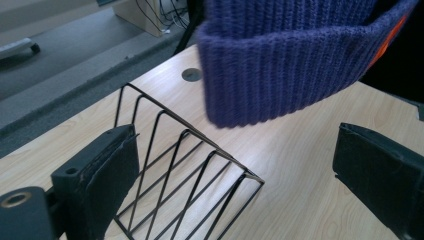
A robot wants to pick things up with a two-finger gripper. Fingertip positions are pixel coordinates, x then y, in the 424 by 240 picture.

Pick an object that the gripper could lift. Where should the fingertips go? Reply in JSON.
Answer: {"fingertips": [[225, 185], [241, 196]]}

